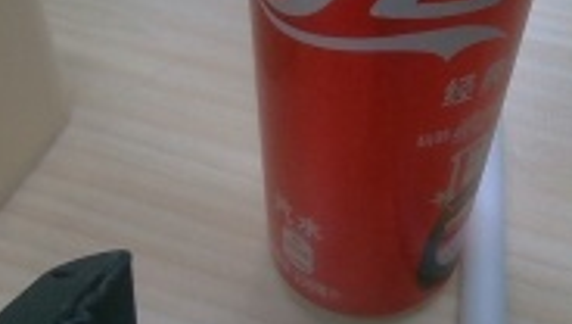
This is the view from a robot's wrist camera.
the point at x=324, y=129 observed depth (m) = 0.138
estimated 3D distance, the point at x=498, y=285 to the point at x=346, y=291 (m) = 0.048
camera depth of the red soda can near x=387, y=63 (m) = 0.123
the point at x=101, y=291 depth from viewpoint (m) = 0.085
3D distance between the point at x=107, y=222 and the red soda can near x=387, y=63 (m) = 0.124
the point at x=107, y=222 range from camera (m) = 0.215
